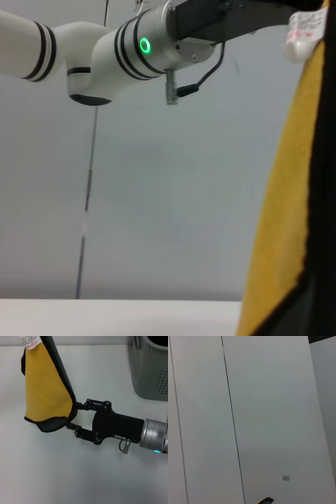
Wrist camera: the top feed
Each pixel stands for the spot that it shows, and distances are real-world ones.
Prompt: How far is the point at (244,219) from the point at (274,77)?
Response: 0.255 m

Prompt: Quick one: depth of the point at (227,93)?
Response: 0.721 m

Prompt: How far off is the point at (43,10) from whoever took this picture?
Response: 0.625 m

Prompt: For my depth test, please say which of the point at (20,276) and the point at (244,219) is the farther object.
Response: the point at (244,219)

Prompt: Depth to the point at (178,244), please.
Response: 0.710 m

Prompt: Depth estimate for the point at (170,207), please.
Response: 0.702 m

